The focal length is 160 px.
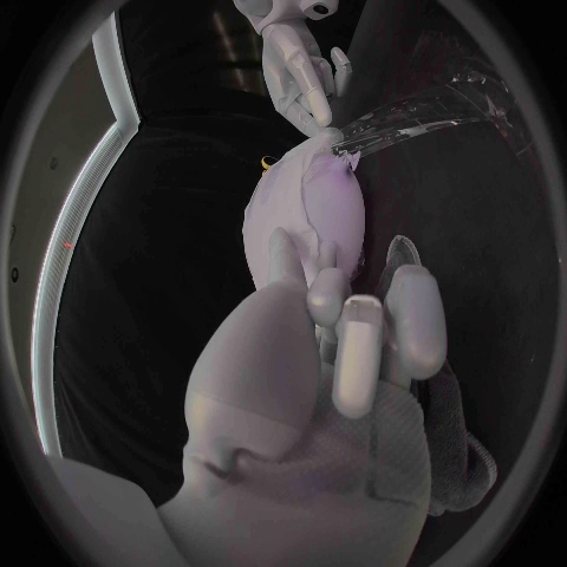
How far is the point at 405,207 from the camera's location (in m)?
0.13

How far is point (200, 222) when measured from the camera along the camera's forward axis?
0.73 meters

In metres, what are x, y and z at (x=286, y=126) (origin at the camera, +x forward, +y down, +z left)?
(0.913, -0.882, 0.002)

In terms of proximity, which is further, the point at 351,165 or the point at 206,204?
the point at 206,204

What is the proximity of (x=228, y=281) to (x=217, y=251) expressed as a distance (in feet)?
0.45

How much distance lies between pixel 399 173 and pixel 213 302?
2.305 ft

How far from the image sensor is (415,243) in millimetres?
119

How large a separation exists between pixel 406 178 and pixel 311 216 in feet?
0.37

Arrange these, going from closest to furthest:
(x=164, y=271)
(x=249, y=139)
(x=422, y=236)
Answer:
(x=422, y=236) → (x=164, y=271) → (x=249, y=139)

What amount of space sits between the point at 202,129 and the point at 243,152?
0.42 m

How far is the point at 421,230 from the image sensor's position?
0.366ft

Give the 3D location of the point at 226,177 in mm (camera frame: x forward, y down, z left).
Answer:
(817, -499, 353)

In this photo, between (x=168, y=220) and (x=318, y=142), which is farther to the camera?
(x=168, y=220)

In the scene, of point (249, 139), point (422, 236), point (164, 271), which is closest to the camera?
point (422, 236)

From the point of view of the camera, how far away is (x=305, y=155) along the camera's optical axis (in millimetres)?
137

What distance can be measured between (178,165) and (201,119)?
1.431ft

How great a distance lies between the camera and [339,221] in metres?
0.14

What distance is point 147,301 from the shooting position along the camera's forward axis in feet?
1.85

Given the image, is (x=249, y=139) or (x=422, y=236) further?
(x=249, y=139)

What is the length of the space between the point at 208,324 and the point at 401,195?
2.295 feet

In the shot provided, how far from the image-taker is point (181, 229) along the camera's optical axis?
700mm

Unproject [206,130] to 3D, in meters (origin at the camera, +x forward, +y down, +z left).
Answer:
(0.876, -0.902, 0.589)

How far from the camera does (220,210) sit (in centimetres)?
76.4
